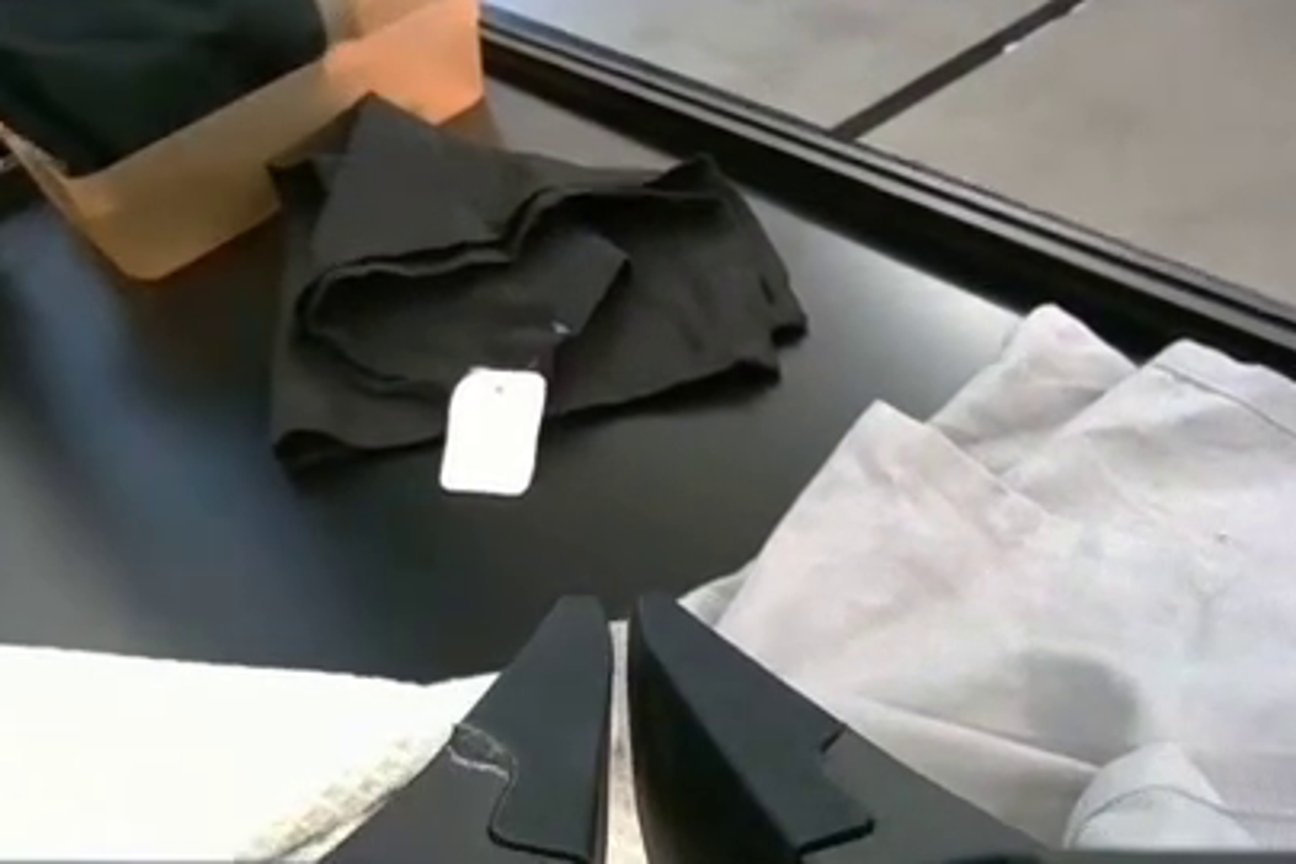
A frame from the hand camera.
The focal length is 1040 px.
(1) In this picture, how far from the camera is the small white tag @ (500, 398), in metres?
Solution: 0.403 metres.
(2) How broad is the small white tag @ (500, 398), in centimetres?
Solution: 3.4 centimetres.
